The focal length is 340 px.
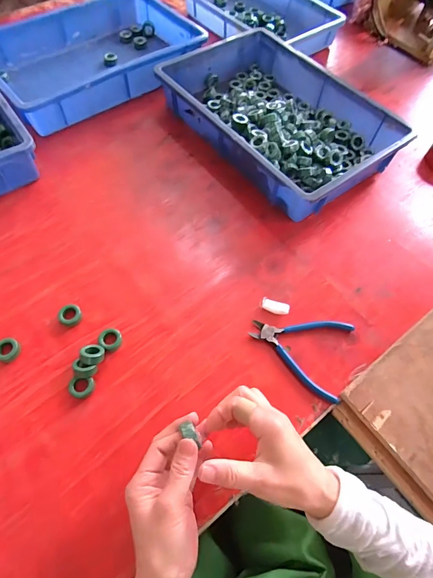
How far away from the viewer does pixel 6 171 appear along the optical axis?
57.1 cm

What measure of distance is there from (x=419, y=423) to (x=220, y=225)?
407 millimetres

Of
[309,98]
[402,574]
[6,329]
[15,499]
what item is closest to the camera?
[402,574]

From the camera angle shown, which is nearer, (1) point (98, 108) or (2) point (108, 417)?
(2) point (108, 417)

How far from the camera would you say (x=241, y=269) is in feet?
1.785

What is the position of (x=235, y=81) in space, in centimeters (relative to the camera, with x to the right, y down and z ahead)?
(4.2, -46.4, 76.4)

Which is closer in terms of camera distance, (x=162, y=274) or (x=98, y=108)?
(x=162, y=274)

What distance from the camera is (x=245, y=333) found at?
0.488 meters

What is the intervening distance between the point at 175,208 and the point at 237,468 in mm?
431

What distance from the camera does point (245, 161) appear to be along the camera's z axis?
0.614 meters

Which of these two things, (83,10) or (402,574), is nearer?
(402,574)

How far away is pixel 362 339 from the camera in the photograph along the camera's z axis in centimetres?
49.7

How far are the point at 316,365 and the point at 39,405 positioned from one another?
1.207 feet

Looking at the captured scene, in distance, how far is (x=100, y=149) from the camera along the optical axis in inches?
26.37

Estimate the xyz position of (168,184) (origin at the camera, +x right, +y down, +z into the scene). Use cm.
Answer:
(-8.8, -19.1, 62.8)

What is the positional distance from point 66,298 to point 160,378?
186 millimetres

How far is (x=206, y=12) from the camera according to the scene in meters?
0.875

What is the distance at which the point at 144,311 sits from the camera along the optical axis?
19.87 inches

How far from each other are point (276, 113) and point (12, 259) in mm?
516

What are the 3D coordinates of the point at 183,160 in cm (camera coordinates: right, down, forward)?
(-6.4, -24.9, 66.3)

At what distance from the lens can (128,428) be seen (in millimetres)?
424

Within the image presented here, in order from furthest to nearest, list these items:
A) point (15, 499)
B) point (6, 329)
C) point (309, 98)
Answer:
point (309, 98)
point (6, 329)
point (15, 499)

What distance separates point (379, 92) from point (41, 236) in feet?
2.677
